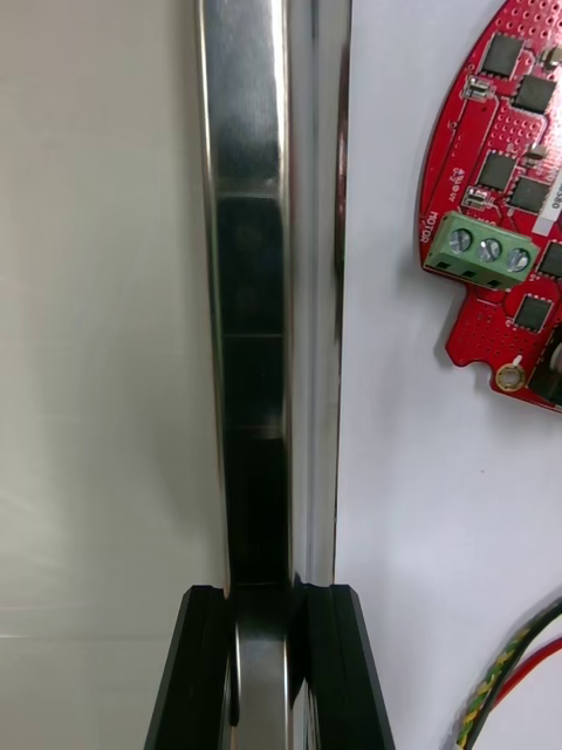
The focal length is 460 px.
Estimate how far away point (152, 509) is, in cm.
11.3
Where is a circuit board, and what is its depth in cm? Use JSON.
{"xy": [504, 211], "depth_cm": 9.3}
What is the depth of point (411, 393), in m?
0.105
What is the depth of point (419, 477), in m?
0.112
